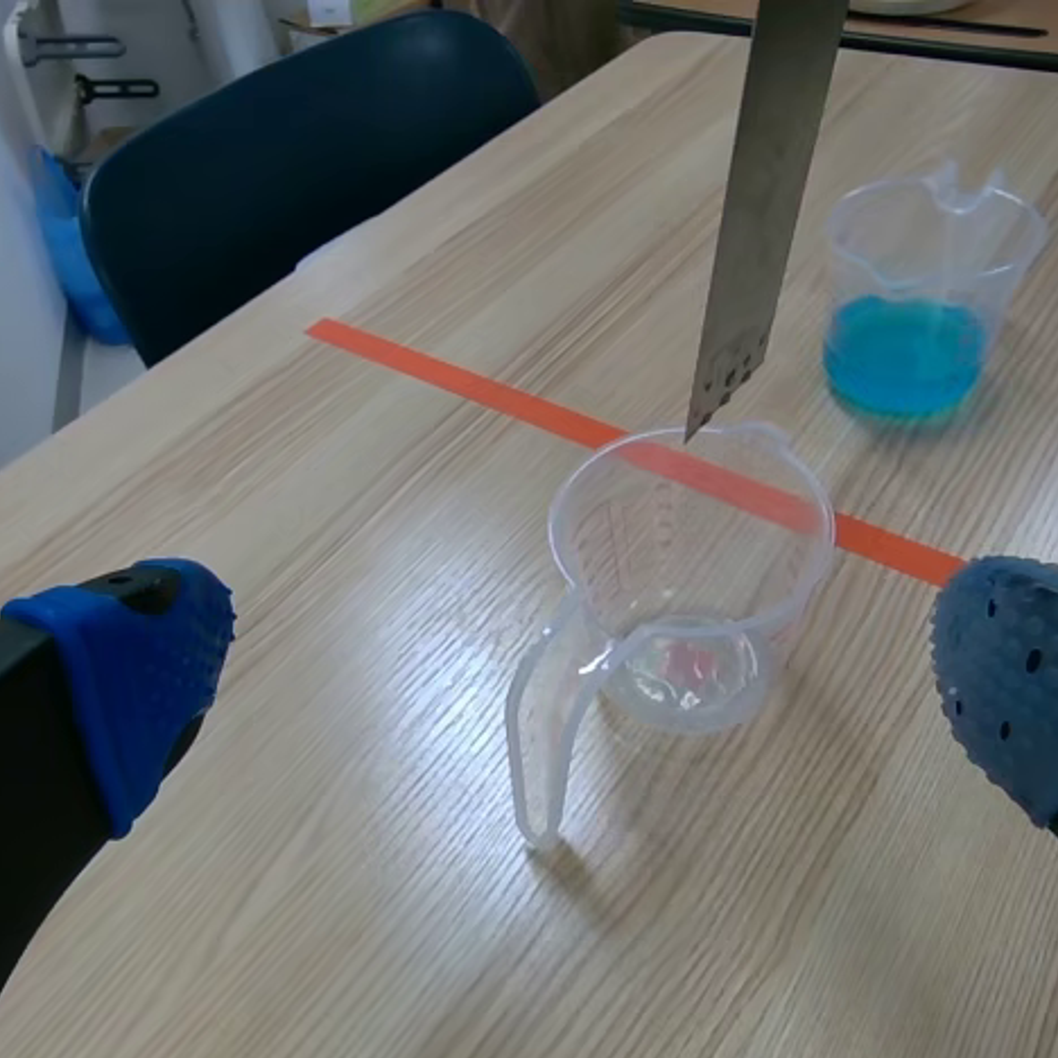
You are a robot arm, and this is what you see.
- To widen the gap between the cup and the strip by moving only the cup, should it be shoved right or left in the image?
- right
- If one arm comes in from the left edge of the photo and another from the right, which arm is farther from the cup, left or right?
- left
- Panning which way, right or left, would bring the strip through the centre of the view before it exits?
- right
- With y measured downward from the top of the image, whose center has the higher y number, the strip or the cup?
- the strip
